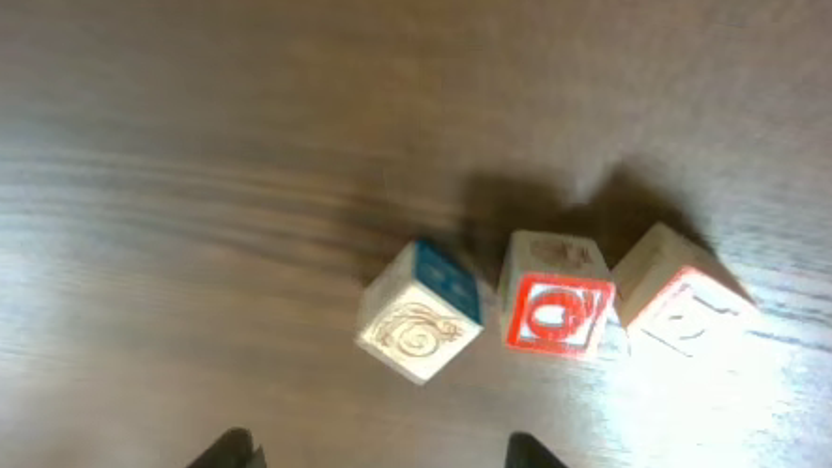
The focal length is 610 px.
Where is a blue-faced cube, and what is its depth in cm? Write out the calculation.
Pixel: (421, 305)
Edges: (378, 357), (463, 267)
Size in pixels = √((463 - 378)² + (357 - 267)²) = 124 px
Physical size ≈ 4.6 cm
Depth = focal length × physical size / size in pixels = 610 × 4.6 / 124 = 22.6 cm
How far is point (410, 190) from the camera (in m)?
0.22
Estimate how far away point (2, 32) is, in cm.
21.6
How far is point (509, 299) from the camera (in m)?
0.21
